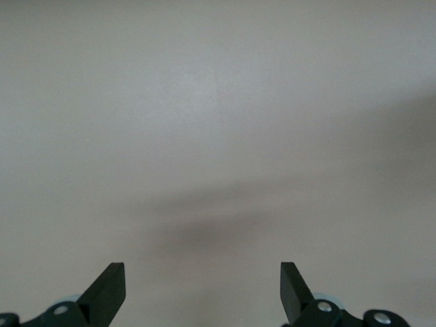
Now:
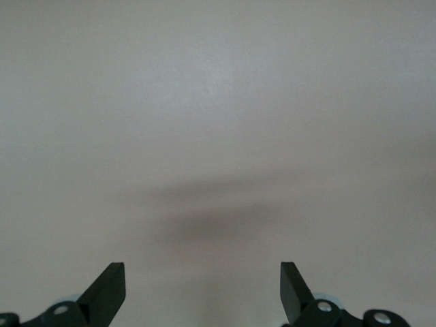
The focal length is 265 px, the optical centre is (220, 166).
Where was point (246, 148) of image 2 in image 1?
[233, 164]
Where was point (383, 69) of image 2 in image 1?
[364, 82]
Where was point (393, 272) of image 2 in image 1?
[385, 283]
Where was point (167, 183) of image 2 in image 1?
[154, 201]
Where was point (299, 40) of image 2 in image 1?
[281, 56]
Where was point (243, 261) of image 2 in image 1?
[234, 278]
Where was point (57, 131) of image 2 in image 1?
[41, 152]
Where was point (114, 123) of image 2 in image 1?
[99, 142]
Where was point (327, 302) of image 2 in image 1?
on the gripper
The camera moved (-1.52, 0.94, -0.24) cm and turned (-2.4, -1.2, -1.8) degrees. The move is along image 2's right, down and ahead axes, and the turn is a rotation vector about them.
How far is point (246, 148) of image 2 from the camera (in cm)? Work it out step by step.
In image 1: (233, 164)
Lens distortion: small
With the camera's turn undone = (233, 164) rotated by (2.4, 1.2, 1.8) degrees = (239, 153)
Disparity in x = 239 - 246 = -7 px, too small to triangulate
Depth by eye: about 54.2 cm
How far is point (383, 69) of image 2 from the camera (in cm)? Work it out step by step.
In image 1: (364, 82)
Lens distortion: small
With the camera's turn undone = (364, 82) rotated by (2.4, 1.2, 1.8) degrees = (376, 73)
Disparity in x = 376 - 383 = -7 px, too small to triangulate
Depth by eye: about 52.0 cm
